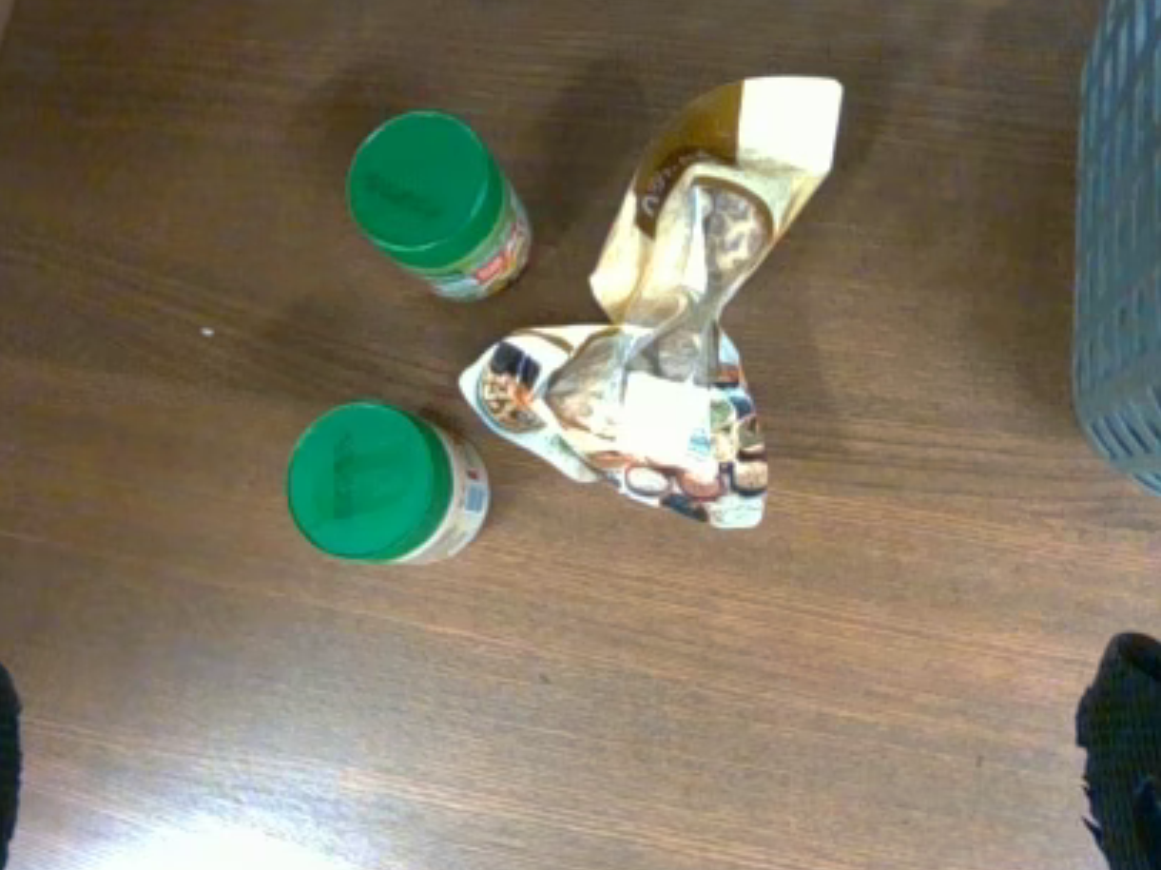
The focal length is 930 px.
If the image is split into two equal columns numbered 0 and 1 from the right, which holds the green cap at (369, 486), column 1 or column 0?
[a] column 0 [b] column 1
[b]
With image x growing to the right, if the target is the foil pouch and the gripper is at the green cap at (369, 486), is the error (target x minus gripper x) negative or positive?
[a] positive [b] negative
[a]
